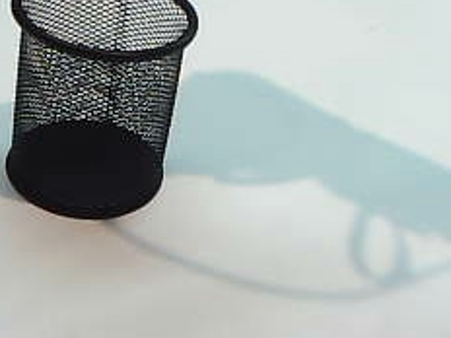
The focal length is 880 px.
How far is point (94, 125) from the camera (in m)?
0.421
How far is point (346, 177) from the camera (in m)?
0.502
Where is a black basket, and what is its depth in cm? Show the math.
Location: (104, 32)
Endpoints: (17, 91), (174, 97)
Size in the image = sqrt((174 - 17)^2 + (97 - 91)^2) = 157 px
Physical size ≈ 7.7 cm
Distance = focal length * physical size / size in the image = 880 * 7.7 / 157 = 43.2 cm
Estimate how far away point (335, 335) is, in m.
0.396
